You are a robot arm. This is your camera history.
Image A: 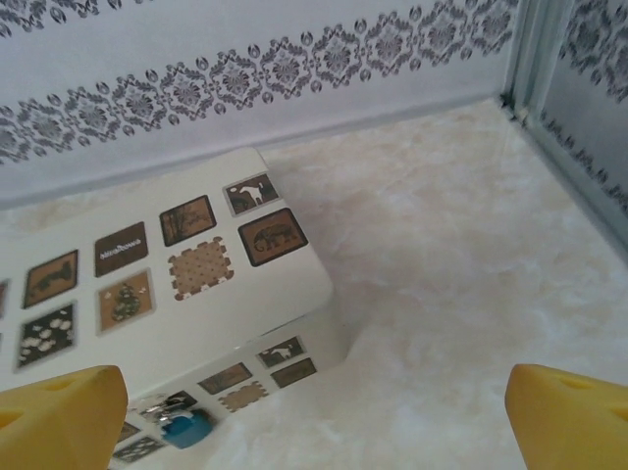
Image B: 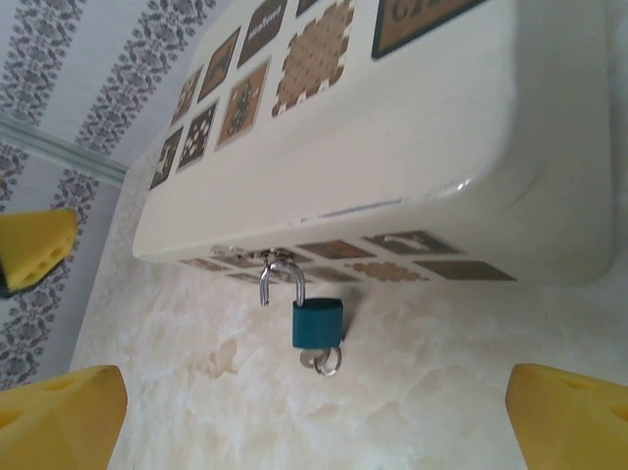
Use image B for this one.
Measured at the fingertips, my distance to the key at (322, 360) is 11.6 cm.
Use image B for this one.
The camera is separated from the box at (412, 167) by 8.7 cm.
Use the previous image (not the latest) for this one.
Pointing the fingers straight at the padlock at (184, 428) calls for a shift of 8.1 cm to the left and 13.7 cm down.
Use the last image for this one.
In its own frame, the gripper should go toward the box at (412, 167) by 2.2 cm to the right and 4.9 cm up.
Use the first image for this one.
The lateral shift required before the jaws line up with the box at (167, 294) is 9.2 cm to the left.
